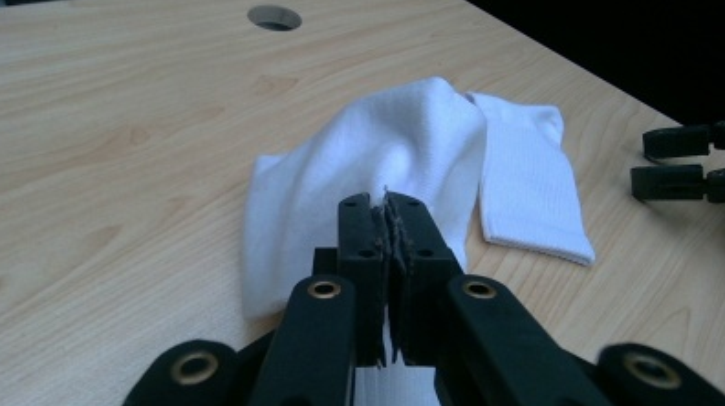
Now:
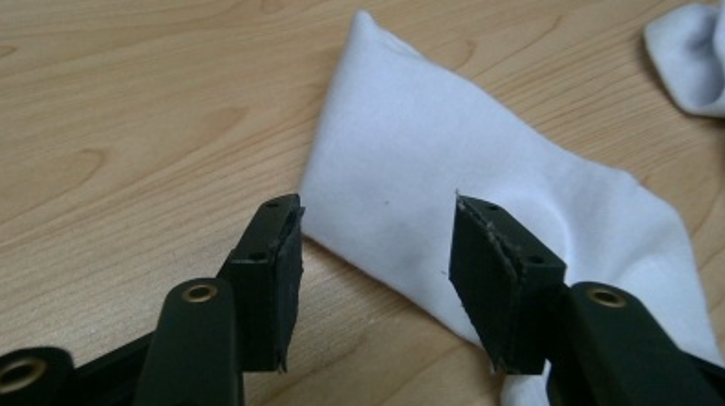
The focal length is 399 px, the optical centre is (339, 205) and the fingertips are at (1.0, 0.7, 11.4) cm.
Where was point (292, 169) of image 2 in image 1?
[159, 267]
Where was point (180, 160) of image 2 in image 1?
[66, 275]
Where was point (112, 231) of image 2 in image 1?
[10, 341]
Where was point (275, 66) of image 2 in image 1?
[143, 188]
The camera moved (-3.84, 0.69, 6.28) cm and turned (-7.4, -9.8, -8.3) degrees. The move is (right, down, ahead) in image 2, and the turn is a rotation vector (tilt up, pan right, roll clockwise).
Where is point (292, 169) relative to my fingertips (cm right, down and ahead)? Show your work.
Same point in image 1: (159, 267)
Lens distortion: small
With the camera's turn undone = (159, 267) rotated by (7.4, 9.8, 8.3) degrees = (234, 193)
Disparity in x = 234 - 292 = -58 px
Pixels from centre = 234 - 339 = -105 px
Depth = (focal length × move right - pixels from centre × move ahead) / disparity = (399 × (-3.84) - (-105) × 6.28) / (-58) = (-1532.16 - (-659.4)) / (-58) = -872.76 / (-58) = 15.0 cm
Right of the camera = (x - centre x) × depth / focal length = (292 - 339) × 15.0 / 399 = -1.8 cm
Down from the camera = (y - centre y) × depth / focal length = (169 - 205) × 15.0 / 399 = -1.4 cm
Offset = (right, down, depth) - fingertips = (-1.8, -1.4, 15.0) - (1.0, 0.7, 11.4) = (-2.8, -2.1, 3.6) cm
Between the fingers? no
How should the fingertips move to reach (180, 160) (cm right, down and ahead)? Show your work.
Same point in image 1: (66, 275)
Lens distortion: small
With the camera's turn undone = (66, 275) rotated by (7.4, 9.8, 8.3) degrees = (155, 187)
Disparity in y = 187 - 160 = 27 px
Pixels from centre = 187 - 205 = -18 px
Depth = (focal length × move down - pixels from centre × move ahead) / disparity = (399 × 0.69 - (-18) × 6.28) / 27 = (275.31 - (-113.04)) / 27 = 388.35 / 27 = 14.4 cm
Right of the camera = (x - centre x) × depth / focal length = (180 - 339) × 14.4 / 399 = -5.7 cm
Down from the camera = (y - centre y) × depth / focal length = (160 - 205) × 14.4 / 399 = -1.6 cm
Offset = (right, down, depth) - fingertips = (-5.7, -1.6, 14.4) - (1.0, 0.7, 11.4) = (-6.7, -2.3, 3.0) cm
Between the fingers? no
